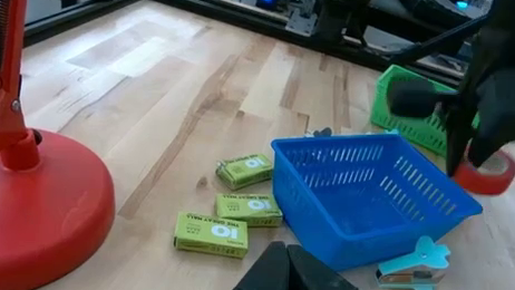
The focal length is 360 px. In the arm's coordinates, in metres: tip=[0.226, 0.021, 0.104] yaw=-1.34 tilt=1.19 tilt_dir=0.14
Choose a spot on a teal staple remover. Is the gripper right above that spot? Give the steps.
Teal staple remover: pixel (411, 269)
Spot straight below the gripper: below the picture
Error right in the picture ≈ 0.160 m
Error up in the picture ≈ 0.121 m
Picture right, in the arm's axes = (cos(yaw), sin(yaw)) = (cos(-1.34), sin(-1.34)) = (0.229, -0.973)
Picture up, in the arm's axes = (-sin(yaw), cos(yaw)) = (0.973, 0.229)
Move = error right · picture right + error up · picture up = 0.160 · (0.229, -0.973) + 0.121 · (0.973, 0.229) = (0.154, -0.128) m
New position = tip + move = (0.226, 0.021) + (0.154, -0.128) = (0.380, -0.107) m
Length of the move = √(0.154² + (-0.128)²) = 0.200 m
Lined up (within 0.02 m)? 0.200 ≥ 0.02, so no
